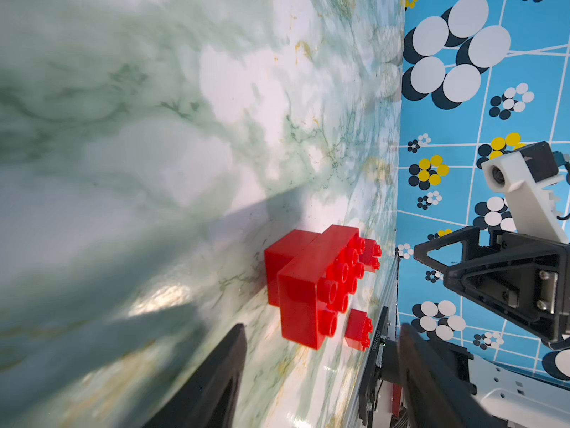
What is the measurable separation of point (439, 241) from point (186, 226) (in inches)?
10.64

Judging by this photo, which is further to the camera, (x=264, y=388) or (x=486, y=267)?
(x=486, y=267)

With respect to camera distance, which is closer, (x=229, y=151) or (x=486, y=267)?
(x=229, y=151)

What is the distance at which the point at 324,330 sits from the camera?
109mm

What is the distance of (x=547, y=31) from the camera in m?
0.399

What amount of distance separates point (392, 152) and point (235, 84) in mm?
455

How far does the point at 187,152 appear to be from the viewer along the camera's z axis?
0.290 feet

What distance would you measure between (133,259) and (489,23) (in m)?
0.732

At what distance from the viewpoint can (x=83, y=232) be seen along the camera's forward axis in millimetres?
68

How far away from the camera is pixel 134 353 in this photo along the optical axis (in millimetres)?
82

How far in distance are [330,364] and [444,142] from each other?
1.843 ft

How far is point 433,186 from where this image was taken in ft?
1.932

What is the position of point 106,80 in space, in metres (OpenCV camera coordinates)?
(-0.045, -0.033, 0.067)

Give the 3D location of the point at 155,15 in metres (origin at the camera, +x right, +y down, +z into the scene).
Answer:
(-0.038, -0.056, 0.075)

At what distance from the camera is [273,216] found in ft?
0.444

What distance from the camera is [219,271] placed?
0.107 meters

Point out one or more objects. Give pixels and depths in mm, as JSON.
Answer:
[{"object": "short brick", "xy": [284, 251], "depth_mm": 129}]

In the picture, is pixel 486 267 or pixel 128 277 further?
pixel 486 267
